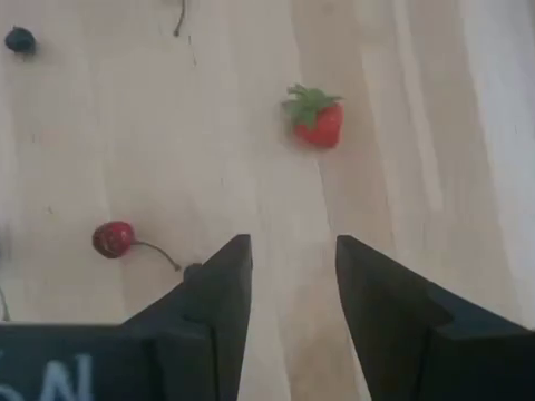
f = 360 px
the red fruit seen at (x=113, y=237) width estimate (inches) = 0.9
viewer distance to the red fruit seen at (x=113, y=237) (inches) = 8.2
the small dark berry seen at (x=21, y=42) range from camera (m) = 0.212
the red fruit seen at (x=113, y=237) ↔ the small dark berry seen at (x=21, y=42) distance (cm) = 12.8
